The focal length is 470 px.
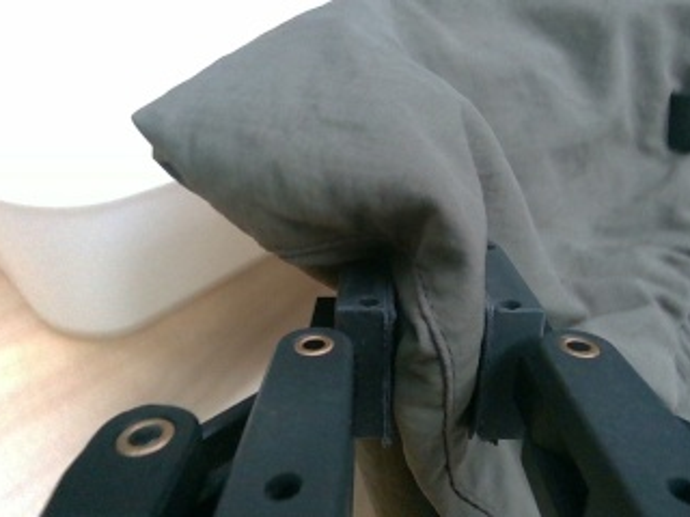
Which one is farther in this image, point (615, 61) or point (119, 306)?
point (119, 306)

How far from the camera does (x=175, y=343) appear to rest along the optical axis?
0.730ft

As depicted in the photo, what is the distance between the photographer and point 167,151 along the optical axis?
89 mm

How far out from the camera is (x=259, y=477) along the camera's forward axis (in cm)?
5.0

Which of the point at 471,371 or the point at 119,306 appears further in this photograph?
the point at 119,306

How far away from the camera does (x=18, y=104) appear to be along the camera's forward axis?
0.29 meters

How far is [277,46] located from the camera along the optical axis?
0.10m

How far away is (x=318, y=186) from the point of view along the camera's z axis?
3.22 inches

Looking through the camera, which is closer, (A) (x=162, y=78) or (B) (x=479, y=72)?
(B) (x=479, y=72)

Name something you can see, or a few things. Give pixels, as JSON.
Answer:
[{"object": "cloth", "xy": [520, 192]}]

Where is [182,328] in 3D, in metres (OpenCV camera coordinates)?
(-0.077, 0.034, 0.228)

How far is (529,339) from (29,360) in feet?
0.69

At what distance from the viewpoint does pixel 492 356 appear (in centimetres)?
7.8

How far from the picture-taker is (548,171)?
16.4 cm

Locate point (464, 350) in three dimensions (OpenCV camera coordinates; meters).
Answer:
(0.021, 0.016, 0.079)

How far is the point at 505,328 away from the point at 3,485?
192mm

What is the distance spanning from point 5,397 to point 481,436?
198 mm

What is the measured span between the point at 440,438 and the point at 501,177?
0.07 meters
